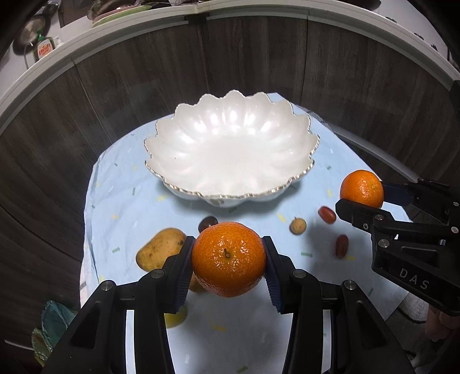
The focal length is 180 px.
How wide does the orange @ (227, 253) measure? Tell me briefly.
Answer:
The real width of the orange @ (227, 253) is roughly 4.2 cm.
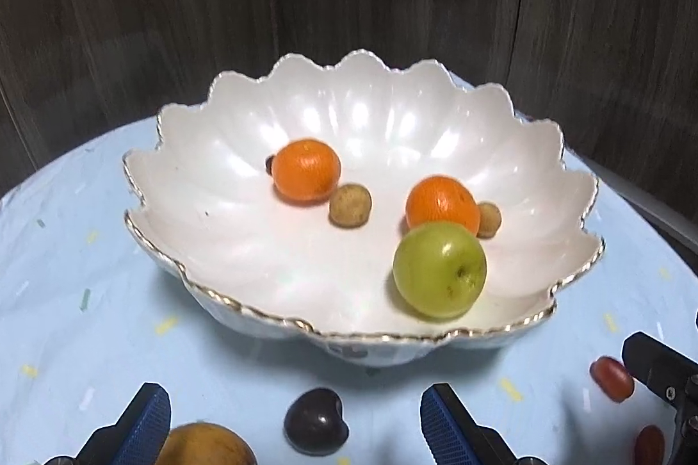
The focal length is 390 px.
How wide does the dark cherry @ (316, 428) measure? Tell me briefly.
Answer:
The real width of the dark cherry @ (316, 428) is roughly 2.5 cm.
